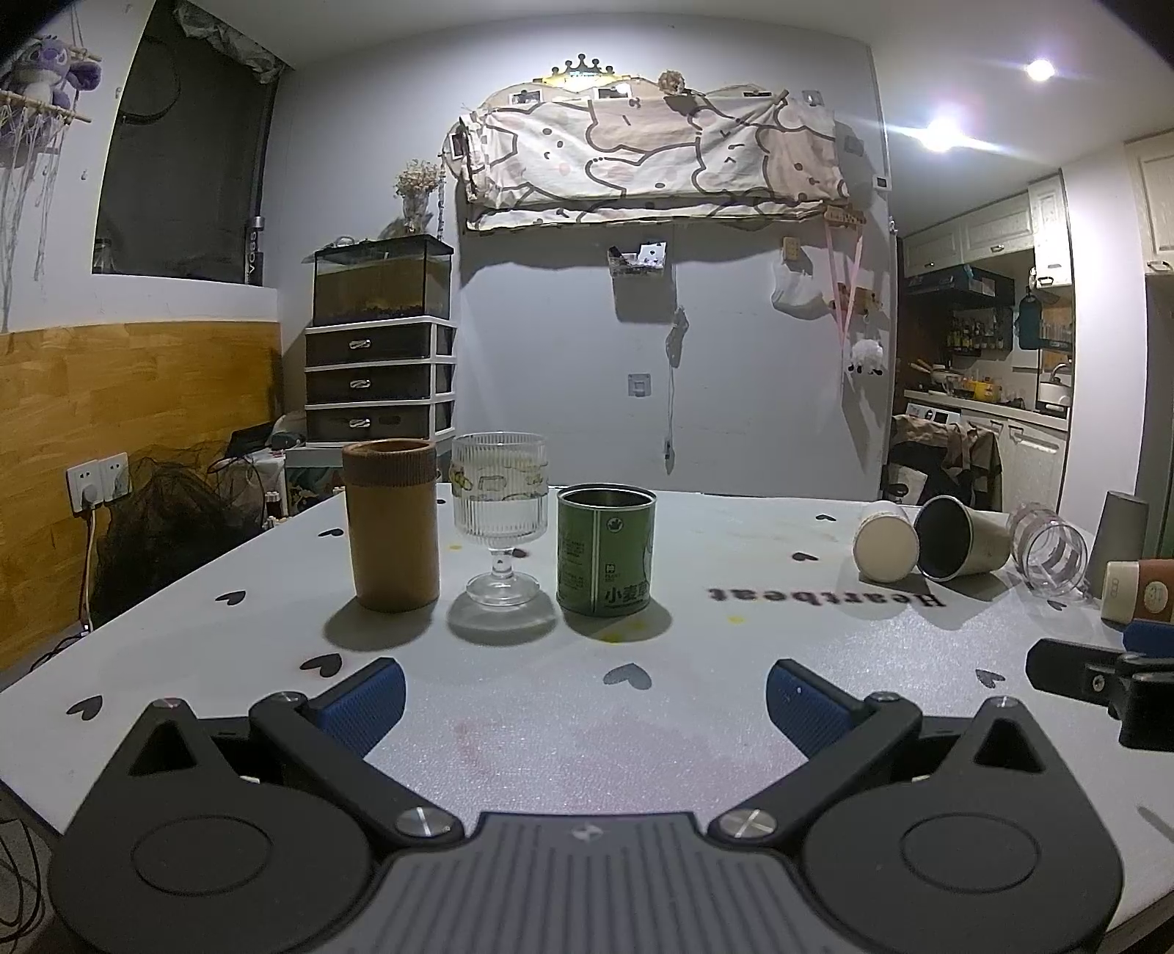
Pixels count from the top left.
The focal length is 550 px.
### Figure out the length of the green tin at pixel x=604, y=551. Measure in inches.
4.2 inches

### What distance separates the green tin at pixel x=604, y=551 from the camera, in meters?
0.383 meters

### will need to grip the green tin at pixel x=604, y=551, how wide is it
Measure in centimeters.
6.9 centimeters

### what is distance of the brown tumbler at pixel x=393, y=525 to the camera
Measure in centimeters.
37.4 centimeters

